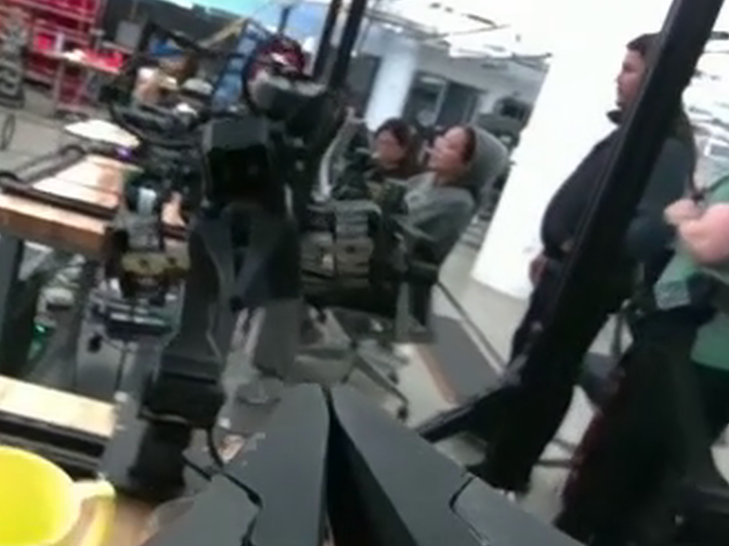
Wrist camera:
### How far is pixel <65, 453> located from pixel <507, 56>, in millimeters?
4918mm

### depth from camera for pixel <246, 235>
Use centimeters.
52.1cm

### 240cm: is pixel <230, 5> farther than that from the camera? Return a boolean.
true

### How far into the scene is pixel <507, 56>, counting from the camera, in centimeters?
520.6cm

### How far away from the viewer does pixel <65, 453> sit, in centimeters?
77.7cm

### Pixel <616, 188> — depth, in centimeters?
72.0cm

